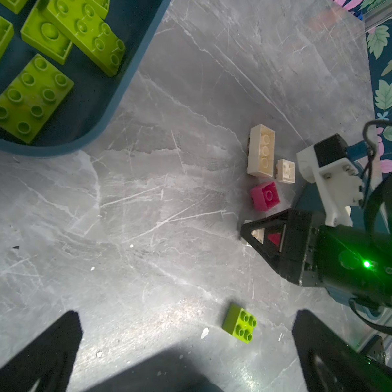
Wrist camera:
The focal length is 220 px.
(1) Quick one: is the long cream lego at (261, 155) under 0.96 inches wide? True or false?
Solution: false
(2) In this image, is the loose green lego at (240, 323) narrower than 0.94 inches? True or false?
Solution: false
(3) dist the loose green lego at (240, 323) to the long cream lego at (261, 155)?
Solution: about 8.0 inches
